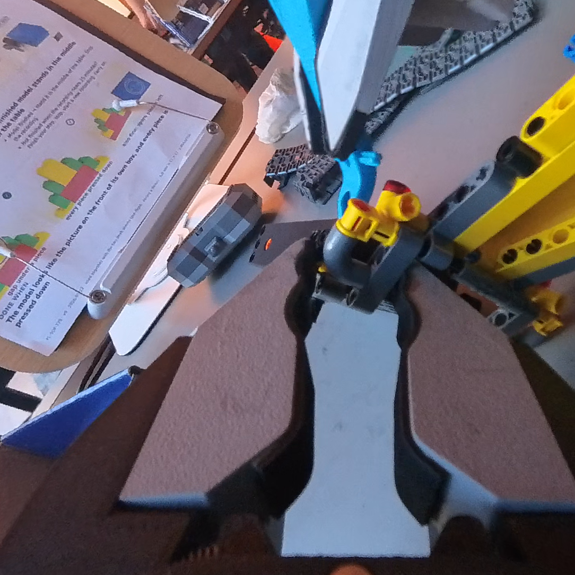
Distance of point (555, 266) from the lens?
Looks like 116 millimeters.
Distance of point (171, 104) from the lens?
Looks like 450 millimeters.
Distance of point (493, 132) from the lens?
Looks like 230 millimeters.
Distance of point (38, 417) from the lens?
Looks like 366 millimeters.
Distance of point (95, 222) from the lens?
Looks like 408 millimeters.
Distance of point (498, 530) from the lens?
Looks like 58 millimeters.
